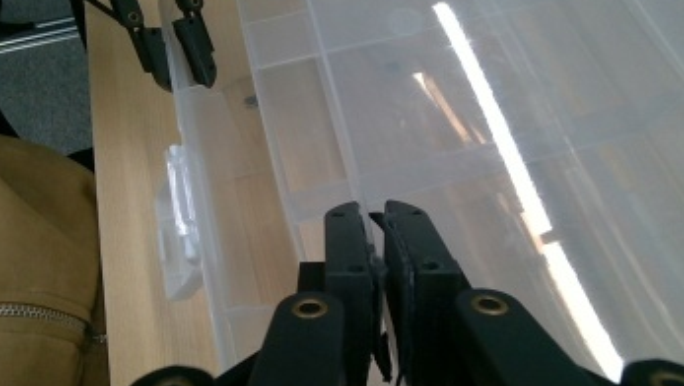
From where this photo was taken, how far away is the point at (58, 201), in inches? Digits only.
12
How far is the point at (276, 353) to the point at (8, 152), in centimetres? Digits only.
36
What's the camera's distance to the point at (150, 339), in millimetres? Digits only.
269
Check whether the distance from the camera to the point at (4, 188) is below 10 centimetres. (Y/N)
N
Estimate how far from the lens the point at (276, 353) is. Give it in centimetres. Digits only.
6
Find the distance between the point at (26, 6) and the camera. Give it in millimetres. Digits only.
1258
